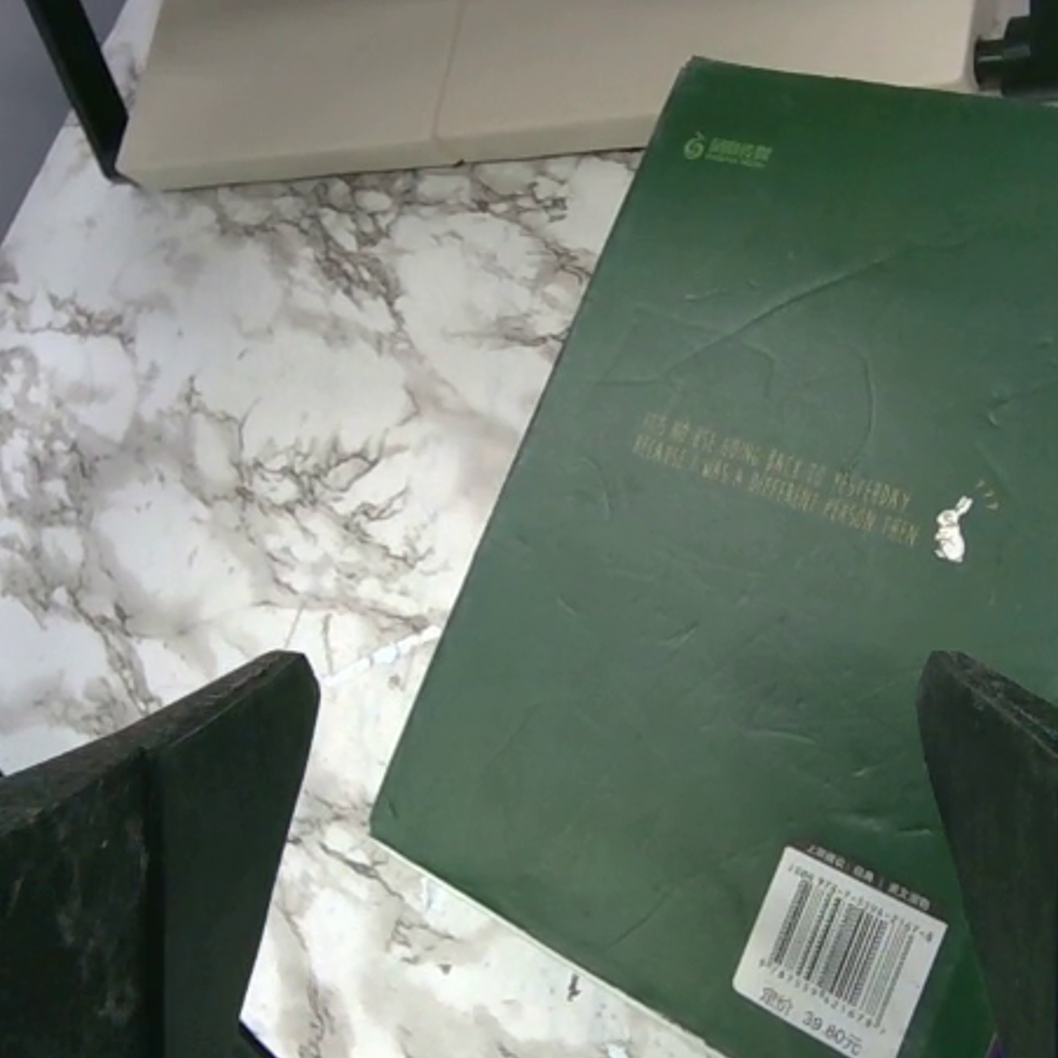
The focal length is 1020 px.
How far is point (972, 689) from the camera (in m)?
0.125
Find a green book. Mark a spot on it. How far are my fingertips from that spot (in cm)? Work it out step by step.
Where the fingertips would meet: at (609, 671), depth ≈ 14.9 cm
Green book: at (878, 415), depth ≈ 22.3 cm
Forward = object depth - fingertip depth = 22.3 - 14.9 = 7.4 cm
Right of the fingertips ≈ 5.6 cm
Down from the fingertips ≈ -4.7 cm
Total distance = √(forward² + right² + down²) = √(7.4² + 5.6² + (-4.7)²) = 10.4 cm
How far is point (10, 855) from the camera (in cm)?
7.8
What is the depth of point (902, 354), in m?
0.223
